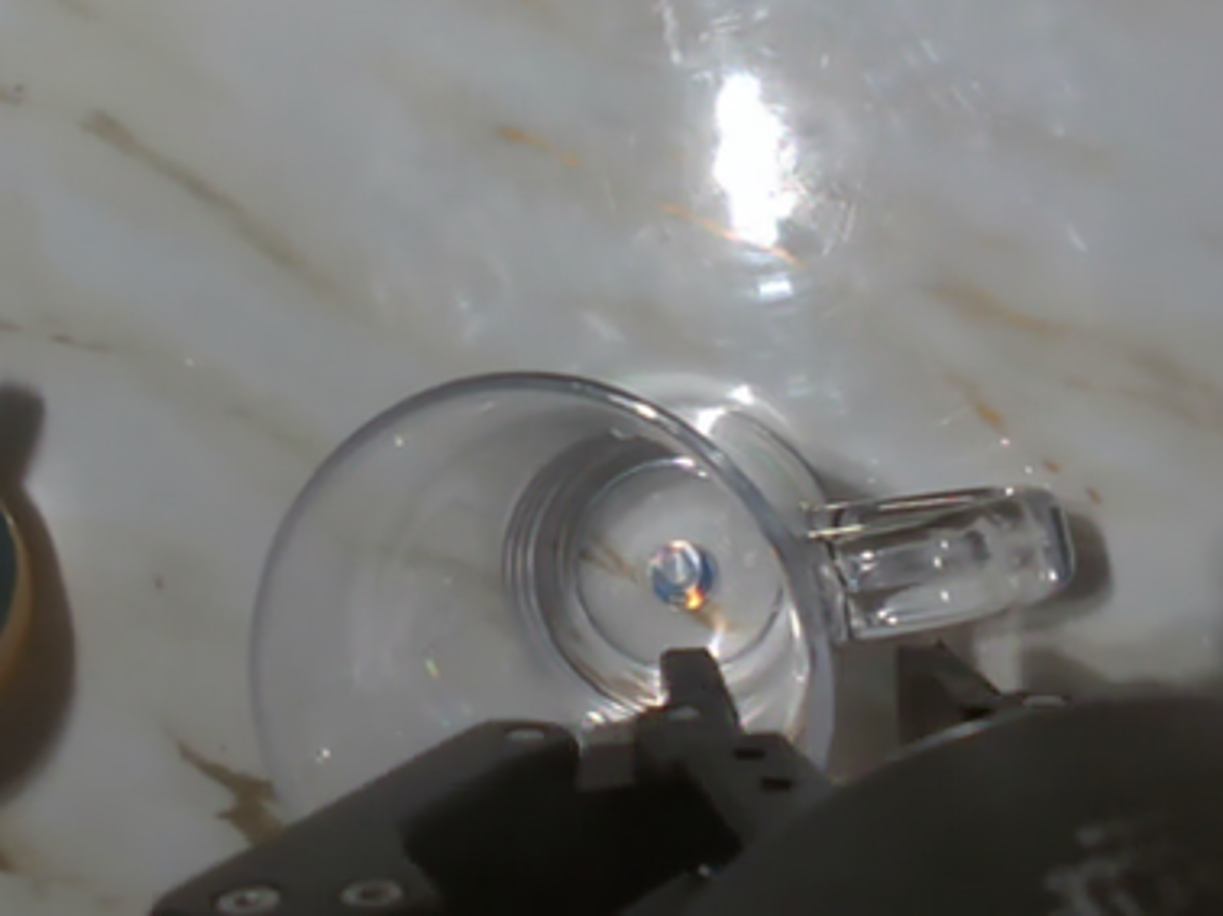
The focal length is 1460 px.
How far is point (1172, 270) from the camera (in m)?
0.317
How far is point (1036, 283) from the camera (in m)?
0.325
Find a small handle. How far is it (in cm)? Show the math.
Position in the image: (949, 558)
Opposite edges: (827, 577), (1069, 531)
Span in the image = sqrt((1069 - 827)^2 + (577 - 531)^2) = 246 px
Actual span: about 5.6 cm
Depth = focal length * actual span / span in the image = 1460 * 5.6 / 246 = 33.2 cm
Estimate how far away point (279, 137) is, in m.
0.375
